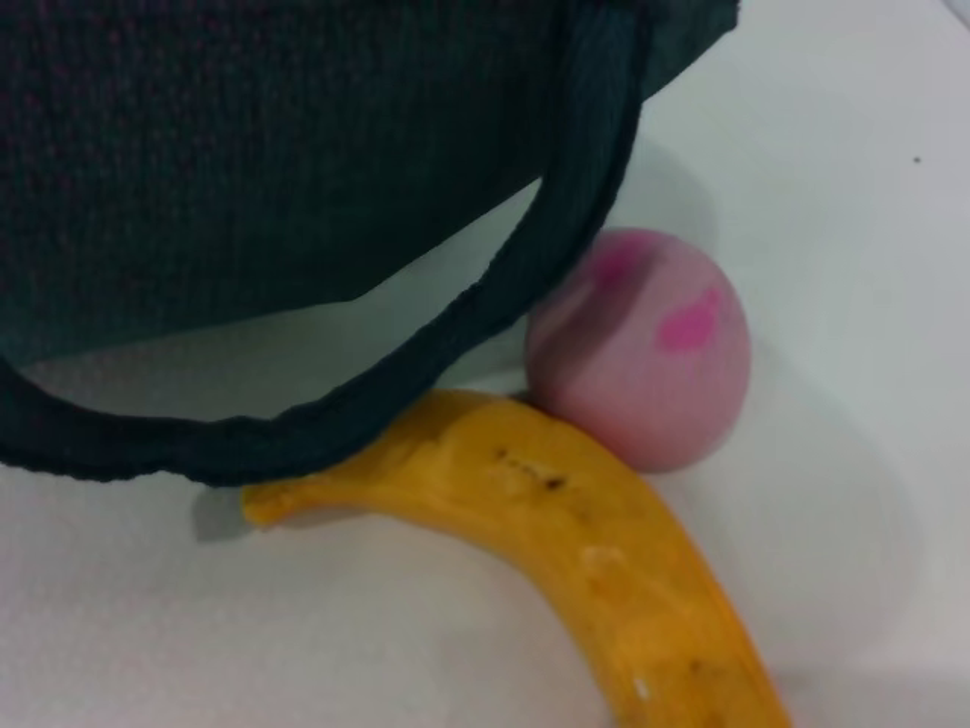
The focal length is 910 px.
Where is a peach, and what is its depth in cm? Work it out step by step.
Location: (644, 357)
Edges: (591, 434), (705, 255)
Size in pixels = √((705 - 591)² + (434 - 255)²) = 212 px
Real size ≈ 5.6 cm
Depth = focal length · real size / size in pixels = 910 · 5.6 / 212 = 24.0 cm
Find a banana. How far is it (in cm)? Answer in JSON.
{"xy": [591, 552], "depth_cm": 20.6}
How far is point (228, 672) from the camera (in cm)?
21.0
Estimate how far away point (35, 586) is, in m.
0.21
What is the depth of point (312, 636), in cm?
21.7
